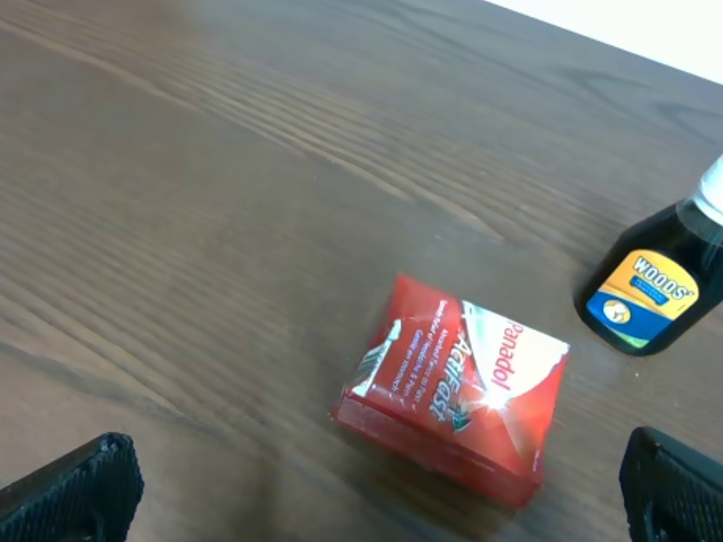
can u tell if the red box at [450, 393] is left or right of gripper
right
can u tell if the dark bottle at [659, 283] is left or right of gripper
right
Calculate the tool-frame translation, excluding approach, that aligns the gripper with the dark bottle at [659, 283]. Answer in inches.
right: 5.3 inches, down: 1.3 inches
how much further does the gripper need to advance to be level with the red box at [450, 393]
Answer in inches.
3.6 inches
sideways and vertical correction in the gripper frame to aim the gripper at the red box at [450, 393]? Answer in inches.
right: 1.3 inches, down: 2.3 inches
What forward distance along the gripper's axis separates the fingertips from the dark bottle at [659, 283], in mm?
139 millimeters
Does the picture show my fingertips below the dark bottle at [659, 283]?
yes
